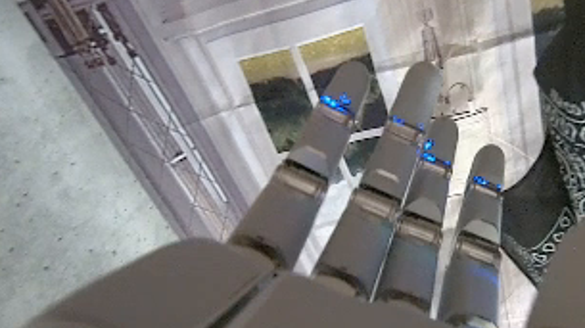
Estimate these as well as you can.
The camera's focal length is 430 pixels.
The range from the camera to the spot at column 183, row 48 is 23.2 inches.
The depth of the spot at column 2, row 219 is 25.2 inches.
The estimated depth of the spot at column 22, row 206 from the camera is 26.1 inches.
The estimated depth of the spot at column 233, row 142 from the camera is 25.2 inches.
